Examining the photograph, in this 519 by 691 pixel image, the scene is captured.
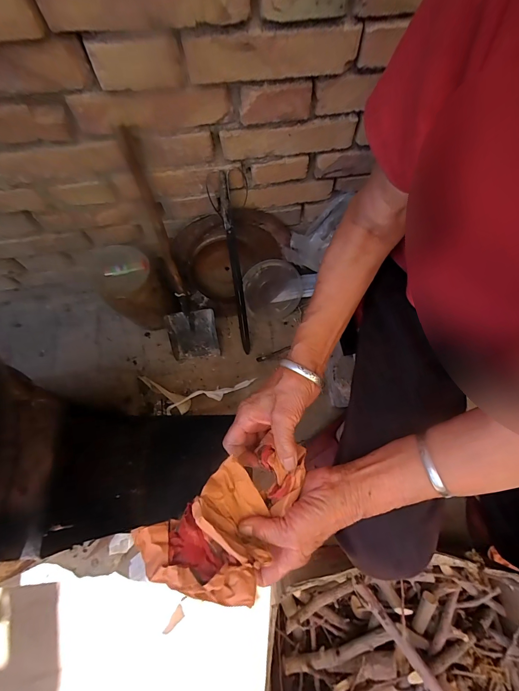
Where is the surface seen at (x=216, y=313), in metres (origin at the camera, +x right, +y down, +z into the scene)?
(-0.113, -0.084, 0.850)

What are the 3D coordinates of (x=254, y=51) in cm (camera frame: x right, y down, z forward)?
(-0.4, -37.6, 39.8)

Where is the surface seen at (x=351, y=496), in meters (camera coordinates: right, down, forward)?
(0.090, 0.147, 0.297)

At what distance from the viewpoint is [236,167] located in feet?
1.86

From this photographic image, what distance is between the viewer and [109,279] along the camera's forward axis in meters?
0.64

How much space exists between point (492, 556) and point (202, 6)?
101.6cm

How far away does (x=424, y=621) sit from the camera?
20.30 inches

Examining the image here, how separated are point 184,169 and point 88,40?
0.654 feet

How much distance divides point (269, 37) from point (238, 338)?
59.9 centimetres

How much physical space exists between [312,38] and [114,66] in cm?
25.3

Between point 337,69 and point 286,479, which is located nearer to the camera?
point 286,479

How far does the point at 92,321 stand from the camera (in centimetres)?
86.9

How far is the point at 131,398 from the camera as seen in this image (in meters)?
0.76

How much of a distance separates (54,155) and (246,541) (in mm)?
620

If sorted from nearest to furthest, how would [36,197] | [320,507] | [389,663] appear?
[320,507] < [389,663] < [36,197]

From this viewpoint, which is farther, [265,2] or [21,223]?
[21,223]

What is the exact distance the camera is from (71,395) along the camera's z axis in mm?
712

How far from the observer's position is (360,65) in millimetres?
431

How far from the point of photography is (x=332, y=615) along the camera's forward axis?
0.55 metres

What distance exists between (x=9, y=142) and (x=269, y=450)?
0.58 metres

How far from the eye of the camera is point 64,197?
0.59m

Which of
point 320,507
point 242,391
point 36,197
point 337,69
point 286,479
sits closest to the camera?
point 320,507

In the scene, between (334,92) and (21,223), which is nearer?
(334,92)
